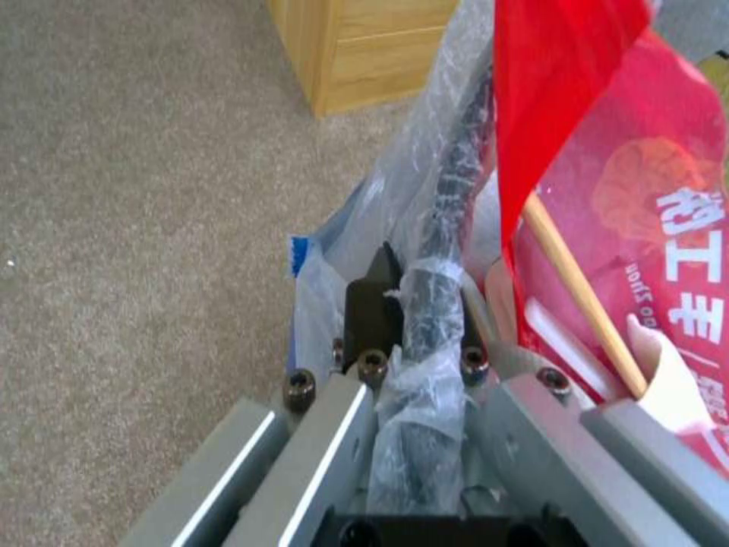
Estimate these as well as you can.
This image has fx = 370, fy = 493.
Is the spot at pixel (22, 523) less than 50 cm away from where the picture was taken? Answer yes or no. yes
Please tell me the depth of the spot at pixel (73, 307) as seen from the camera. approx. 34.9 cm
how far is the spot at pixel (52, 284) from the spot at pixel (39, 352) in real life approx. 5.3 cm
From this vantage point, how far off is the spot at pixel (43, 301)? approx. 34.5 cm
The spot at pixel (39, 352) is how far from the camera? approx. 32.8 cm
Could you work out the distance between the spot at pixel (73, 307) and the spot at pixel (159, 426)? approx. 12.4 cm
Estimate how far from the lens the spot at pixel (52, 284) is. approx. 35.3 cm
